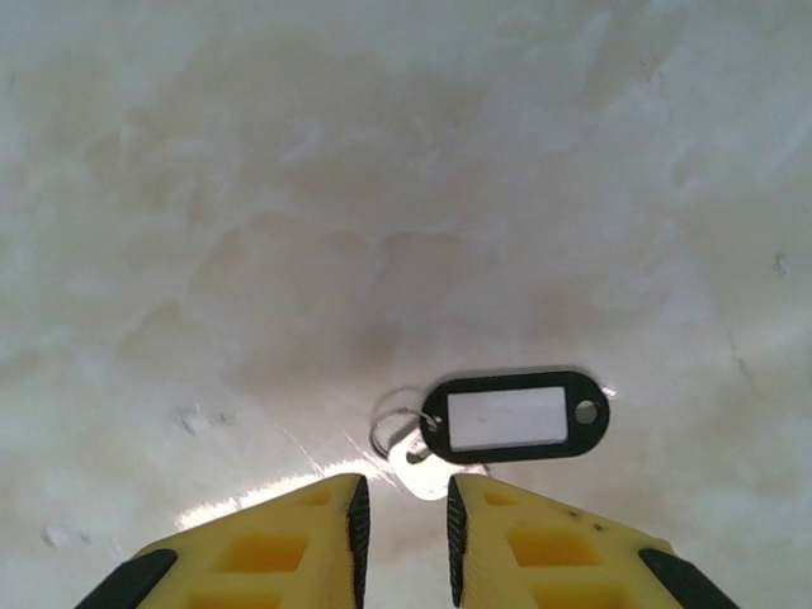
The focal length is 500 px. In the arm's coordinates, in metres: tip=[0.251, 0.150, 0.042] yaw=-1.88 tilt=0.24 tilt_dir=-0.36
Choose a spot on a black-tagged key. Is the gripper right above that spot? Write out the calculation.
Black-tagged key: pixel (514, 416)
Going straight down, the gripper lands at: (406, 416)
Error right in the picture ≈ 0.028 m
Error up in the picture ≈ 0.000 m
Picture right, in the arm's axes = (cos(yaw), sin(yaw)) = (cos(-1.88), sin(-1.88)) = (-0.304, -0.953)
Picture up, in the arm's axes = (-sin(yaw), cos(yaw)) = (0.953, -0.304)
Move = error right * picture right + error up * picture up = 0.028 * (-0.304, -0.953) + 0.000 * (0.953, -0.304) = (-0.009, -0.027) m
Target = tip + move = (0.251, 0.150) + (-0.009, -0.027) = (0.242, 0.123) m
Distance to move = sqrt((-0.009)^2 + (-0.027)^2) = 0.028 m
Lined up (within 0.02 m)? 0.028 >= 0.02, so no
